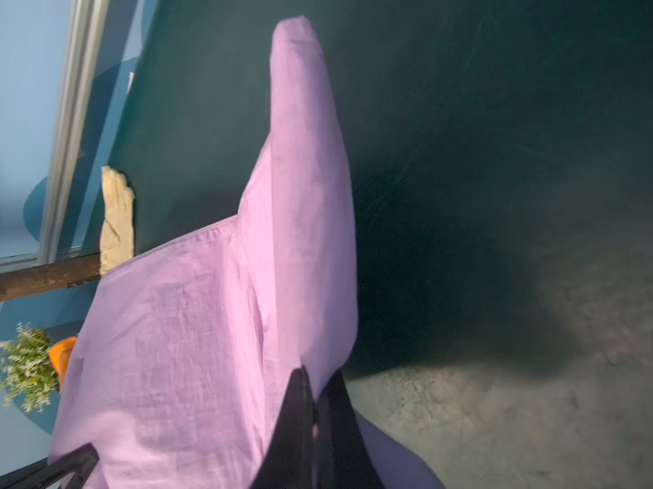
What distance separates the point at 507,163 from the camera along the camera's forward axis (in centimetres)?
18.3

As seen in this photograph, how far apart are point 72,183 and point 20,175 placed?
0.286 feet

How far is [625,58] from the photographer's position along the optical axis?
15.1 cm

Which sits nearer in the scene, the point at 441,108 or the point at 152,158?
the point at 441,108

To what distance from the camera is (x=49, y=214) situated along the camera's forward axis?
55.3cm

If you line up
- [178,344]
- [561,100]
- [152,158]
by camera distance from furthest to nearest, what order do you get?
1. [152,158]
2. [178,344]
3. [561,100]

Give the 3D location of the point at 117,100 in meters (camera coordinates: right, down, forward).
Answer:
(-0.369, -0.238, 0.445)

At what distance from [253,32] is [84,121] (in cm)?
36.8

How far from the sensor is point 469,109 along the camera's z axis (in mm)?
186

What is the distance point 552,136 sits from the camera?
171 mm

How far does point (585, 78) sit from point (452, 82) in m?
0.065

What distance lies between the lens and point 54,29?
335 mm

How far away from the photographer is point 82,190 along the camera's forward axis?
0.567m

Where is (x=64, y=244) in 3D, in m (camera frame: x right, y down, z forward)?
(-0.700, 0.001, 0.669)

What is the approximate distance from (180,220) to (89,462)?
0.270m

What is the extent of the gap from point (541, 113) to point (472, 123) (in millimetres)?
34

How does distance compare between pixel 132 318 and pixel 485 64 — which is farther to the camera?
pixel 132 318

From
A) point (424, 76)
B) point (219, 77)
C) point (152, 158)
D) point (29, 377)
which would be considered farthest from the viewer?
point (29, 377)

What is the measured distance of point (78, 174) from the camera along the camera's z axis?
0.526 meters

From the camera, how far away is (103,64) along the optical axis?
386 millimetres

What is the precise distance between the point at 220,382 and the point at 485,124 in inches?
11.00

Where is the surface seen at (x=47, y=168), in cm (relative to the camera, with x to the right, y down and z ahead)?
(-58.0, -14.7, 51.3)

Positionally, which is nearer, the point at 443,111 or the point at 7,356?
the point at 443,111
